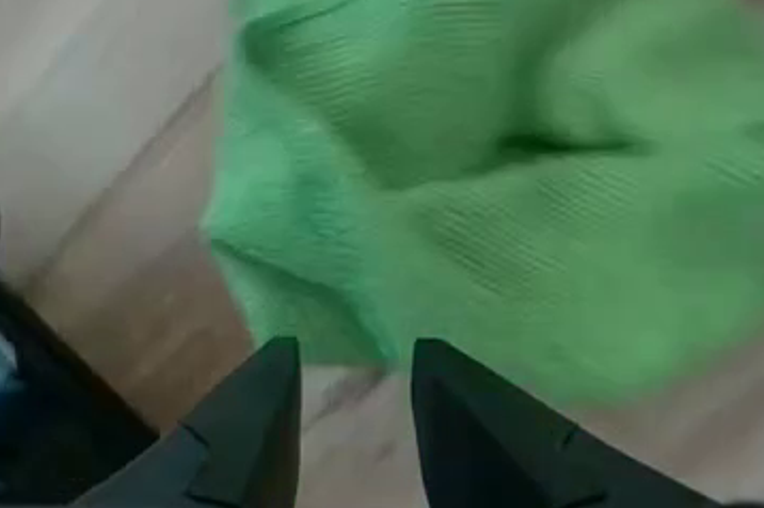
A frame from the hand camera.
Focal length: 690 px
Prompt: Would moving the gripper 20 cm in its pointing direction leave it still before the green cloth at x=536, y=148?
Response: No

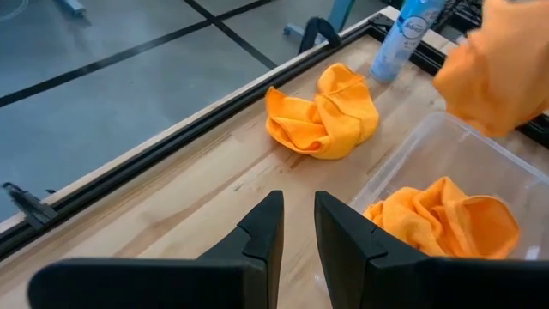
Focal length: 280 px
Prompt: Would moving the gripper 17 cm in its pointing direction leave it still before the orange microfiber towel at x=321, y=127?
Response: Yes

